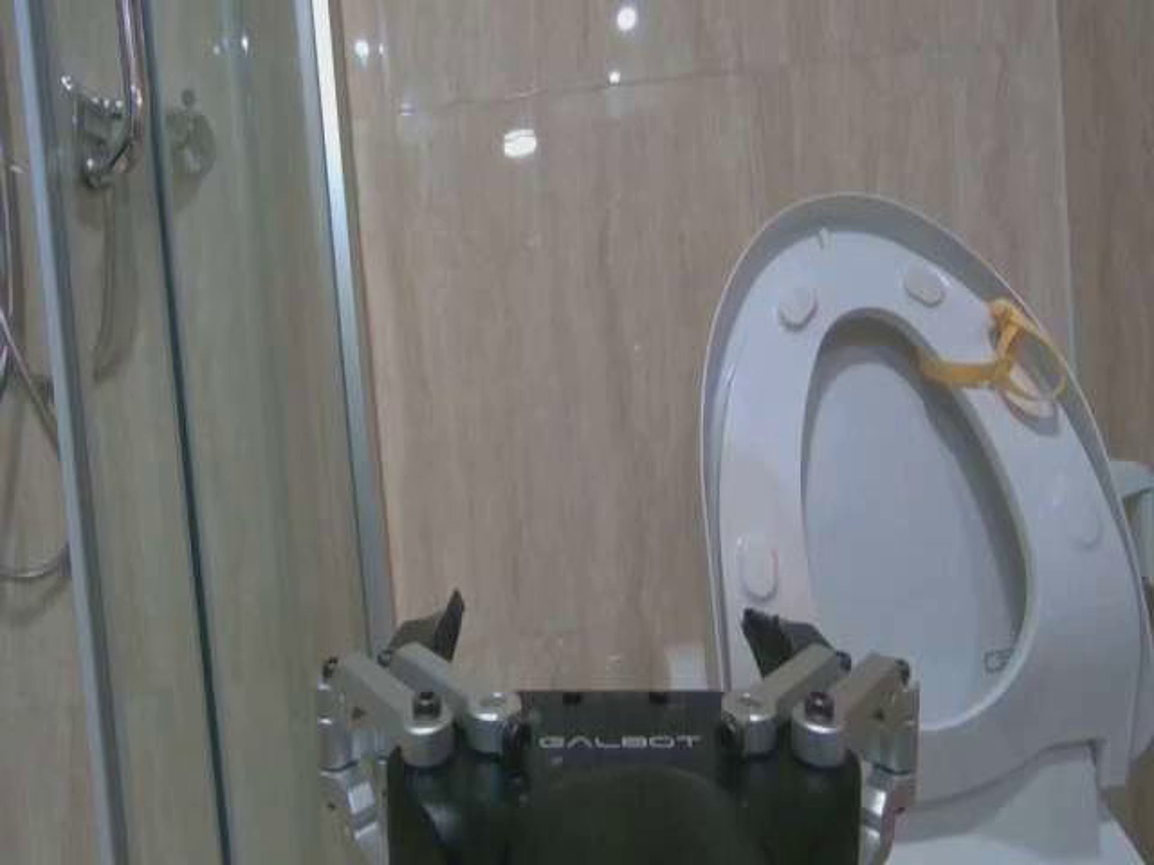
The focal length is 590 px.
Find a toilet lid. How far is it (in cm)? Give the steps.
Position in the image: (940, 523)
Edge pixels: (705, 514), (1107, 478)
Size in pixels = sqrt((1107 - 705)^2 + (514 - 478)^2) = 404 px
Physical size ≈ 36.7 cm
Distance = focal length * physical size / size in pixels = 590 * 36.7 / 404 = 53.6 cm
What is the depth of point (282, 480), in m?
0.649
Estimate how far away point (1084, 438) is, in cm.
53.9
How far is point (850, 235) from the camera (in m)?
0.627
